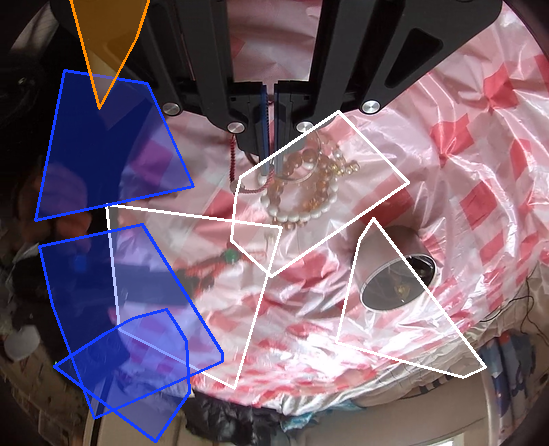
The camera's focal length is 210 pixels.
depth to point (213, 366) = 0.515 meters.
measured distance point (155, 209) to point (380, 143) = 0.224 meters.
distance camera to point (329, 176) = 0.169 meters.
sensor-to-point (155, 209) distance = 0.196 meters.
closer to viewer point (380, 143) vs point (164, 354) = Point (380, 143).
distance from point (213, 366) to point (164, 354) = 0.156 meters.
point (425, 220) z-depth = 0.197 meters.
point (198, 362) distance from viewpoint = 0.499 meters.
